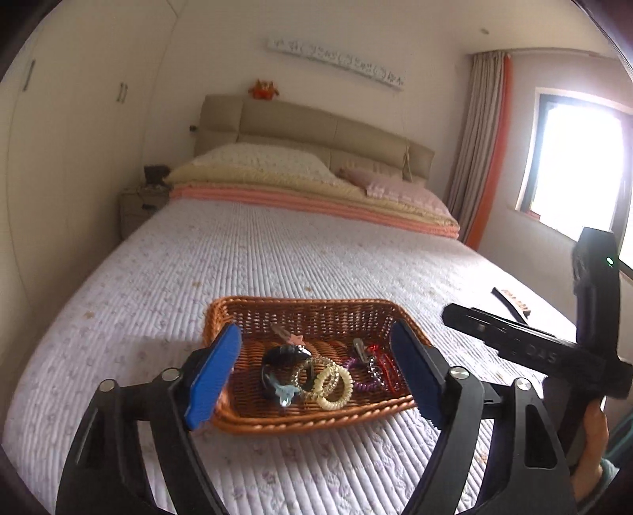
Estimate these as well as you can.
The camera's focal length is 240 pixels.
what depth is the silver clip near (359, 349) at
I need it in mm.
315mm
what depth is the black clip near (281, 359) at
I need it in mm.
246mm
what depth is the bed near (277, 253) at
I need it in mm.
626mm
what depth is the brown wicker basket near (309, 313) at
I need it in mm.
338mm
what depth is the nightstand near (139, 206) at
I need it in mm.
1267mm
